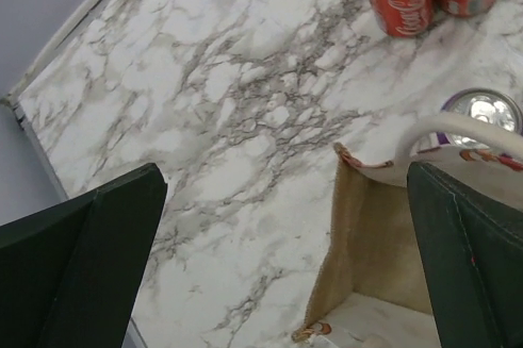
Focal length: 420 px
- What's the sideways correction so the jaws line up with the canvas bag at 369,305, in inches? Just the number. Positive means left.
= -2.5
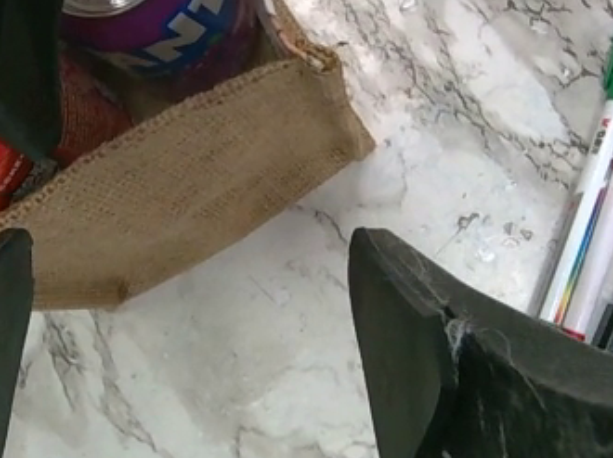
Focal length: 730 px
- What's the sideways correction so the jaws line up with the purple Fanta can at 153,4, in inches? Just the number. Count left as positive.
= 0.5
